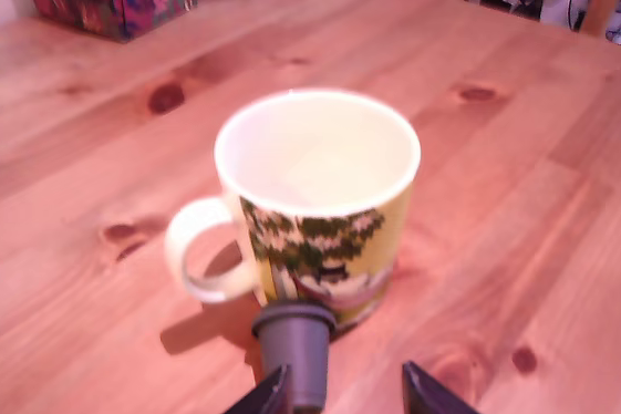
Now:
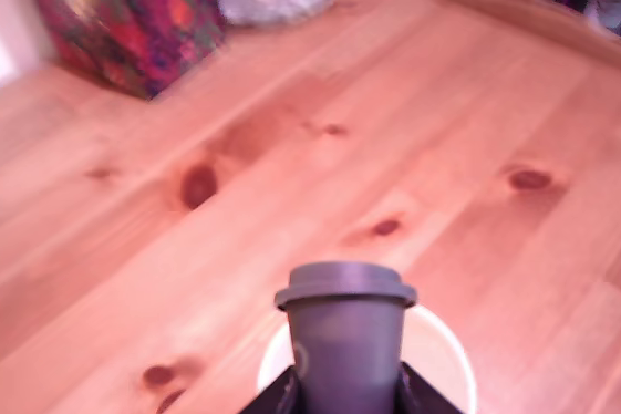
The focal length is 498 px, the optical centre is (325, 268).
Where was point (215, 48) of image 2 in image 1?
[188, 8]
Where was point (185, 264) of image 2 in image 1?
[151, 151]
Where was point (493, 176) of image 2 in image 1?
[443, 92]
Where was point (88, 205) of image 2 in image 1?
[57, 111]
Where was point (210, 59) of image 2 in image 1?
[183, 15]
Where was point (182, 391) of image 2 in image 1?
[143, 242]
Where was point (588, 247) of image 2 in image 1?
[531, 137]
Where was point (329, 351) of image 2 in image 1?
moved
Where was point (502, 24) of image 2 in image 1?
out of view
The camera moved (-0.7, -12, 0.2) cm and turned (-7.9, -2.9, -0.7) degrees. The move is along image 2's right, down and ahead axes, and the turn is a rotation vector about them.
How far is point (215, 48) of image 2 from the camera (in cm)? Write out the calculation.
Match in image 1: (188, 8)
Lens distortion: small
With the camera's turn undone = (188, 8) rotated by (7.9, 2.9, 0.7) degrees = (208, -84)
Disparity in y = -84 - 48 = -132 px
Pixels from centre = -84 - 268 = -352 px
Depth = (focal length · move down - pixels from centre · move ahead) / disparity = (498 · (-12) - (-352) · 0.2) / (-132) = (-5976 - (-70.4)) / (-132) = -5905.6 / (-132) = 44.7 cm
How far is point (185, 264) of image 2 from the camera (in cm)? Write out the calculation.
Match in image 1: (151, 151)
Lens distortion: small
With the camera's turn undone = (151, 151) rotated by (7.9, 2.9, 0.7) degrees = (174, 76)
Disparity in y = 76 - 264 = -188 px
Pixels from centre = 76 - 268 = -192 px
Depth = (focal length · move down - pixels from centre · move ahead) / disparity = (498 · (-12) - (-192) · 0.2) / (-188) = (-5976 - (-38.4)) / (-188) = -5937.6 / (-188) = 31.6 cm
